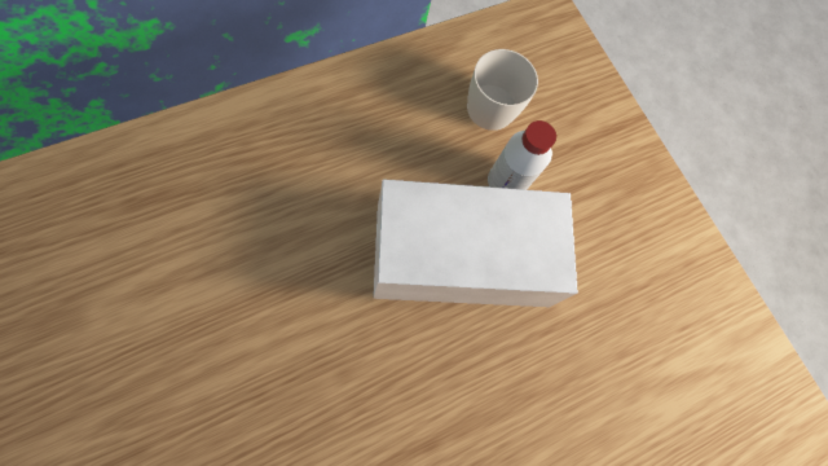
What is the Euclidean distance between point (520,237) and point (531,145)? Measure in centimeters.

about 9 cm

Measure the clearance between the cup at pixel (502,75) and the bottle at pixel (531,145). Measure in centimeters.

about 3 cm

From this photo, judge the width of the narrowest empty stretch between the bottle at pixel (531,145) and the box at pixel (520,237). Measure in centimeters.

about 2 cm

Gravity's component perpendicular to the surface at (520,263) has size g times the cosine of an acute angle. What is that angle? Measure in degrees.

about 0°

